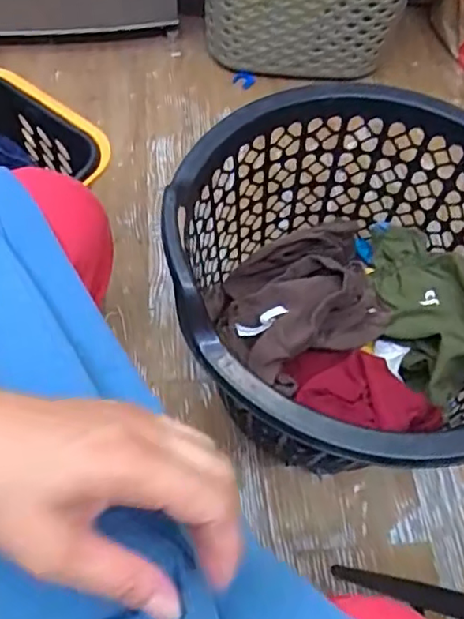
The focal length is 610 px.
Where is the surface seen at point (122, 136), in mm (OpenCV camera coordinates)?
(-203, -323, 1118)

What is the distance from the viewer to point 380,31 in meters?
1.132

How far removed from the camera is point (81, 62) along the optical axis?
1.201m

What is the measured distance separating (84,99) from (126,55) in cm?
15.2

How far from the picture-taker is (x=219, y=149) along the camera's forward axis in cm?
70.8

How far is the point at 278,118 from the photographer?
0.744m

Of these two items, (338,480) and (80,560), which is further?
(338,480)

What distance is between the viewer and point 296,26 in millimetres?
1108

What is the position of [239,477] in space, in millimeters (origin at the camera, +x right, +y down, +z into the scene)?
(10, 228, 857)

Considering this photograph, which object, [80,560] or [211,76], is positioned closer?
[80,560]

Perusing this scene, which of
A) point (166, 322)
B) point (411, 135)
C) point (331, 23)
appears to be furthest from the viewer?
point (331, 23)

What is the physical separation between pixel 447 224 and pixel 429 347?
0.176m

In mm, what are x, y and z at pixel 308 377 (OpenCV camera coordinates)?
(88, 78, 725)

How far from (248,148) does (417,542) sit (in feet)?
1.867

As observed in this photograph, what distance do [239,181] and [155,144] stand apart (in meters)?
0.387

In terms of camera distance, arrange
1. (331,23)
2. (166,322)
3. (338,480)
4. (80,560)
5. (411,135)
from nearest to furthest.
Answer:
(80,560) < (411,135) < (338,480) < (166,322) < (331,23)

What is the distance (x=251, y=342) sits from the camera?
0.724 meters

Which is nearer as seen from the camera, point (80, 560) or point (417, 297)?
point (80, 560)

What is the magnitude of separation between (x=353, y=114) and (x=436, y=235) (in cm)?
21.7

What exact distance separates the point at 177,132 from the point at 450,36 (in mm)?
638

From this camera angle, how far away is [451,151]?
78.4cm

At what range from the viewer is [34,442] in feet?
0.874

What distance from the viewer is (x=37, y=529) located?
0.257 meters
